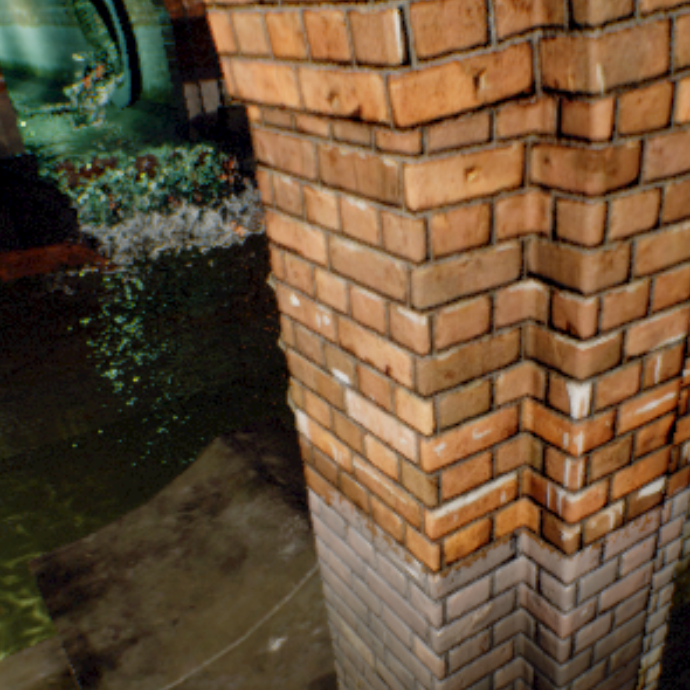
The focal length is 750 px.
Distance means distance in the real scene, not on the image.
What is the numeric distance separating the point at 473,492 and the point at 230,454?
3156 mm

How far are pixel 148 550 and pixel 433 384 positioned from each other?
10.8ft

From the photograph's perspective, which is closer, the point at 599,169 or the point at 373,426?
the point at 599,169

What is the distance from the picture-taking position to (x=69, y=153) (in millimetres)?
18595

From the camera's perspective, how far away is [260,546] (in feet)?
13.1

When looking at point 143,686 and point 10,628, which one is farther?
point 10,628

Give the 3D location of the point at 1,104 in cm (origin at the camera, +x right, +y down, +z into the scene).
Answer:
(-600, -411, 1468)

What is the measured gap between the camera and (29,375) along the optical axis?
13.9m

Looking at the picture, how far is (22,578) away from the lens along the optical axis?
484 inches

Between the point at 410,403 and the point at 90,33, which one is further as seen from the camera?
the point at 90,33

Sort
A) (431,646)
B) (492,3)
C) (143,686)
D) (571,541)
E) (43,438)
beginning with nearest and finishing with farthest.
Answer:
(492,3) → (571,541) → (431,646) → (143,686) → (43,438)

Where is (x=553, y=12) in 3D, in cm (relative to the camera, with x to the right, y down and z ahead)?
(35, -54, 130)

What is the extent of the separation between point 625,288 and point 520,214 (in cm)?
26

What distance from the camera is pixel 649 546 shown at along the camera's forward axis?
6.21ft

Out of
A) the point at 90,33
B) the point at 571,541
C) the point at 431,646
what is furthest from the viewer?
the point at 90,33

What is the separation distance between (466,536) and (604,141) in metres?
0.92

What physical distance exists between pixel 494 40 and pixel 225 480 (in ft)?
11.8

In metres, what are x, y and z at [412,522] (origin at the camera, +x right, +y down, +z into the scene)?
(0.17, 0.43, 1.73)

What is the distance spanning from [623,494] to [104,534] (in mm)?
3619

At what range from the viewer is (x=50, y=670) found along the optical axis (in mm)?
4069

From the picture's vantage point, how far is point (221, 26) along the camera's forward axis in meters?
1.74

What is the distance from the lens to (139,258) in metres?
14.0

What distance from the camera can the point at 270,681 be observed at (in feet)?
10.8
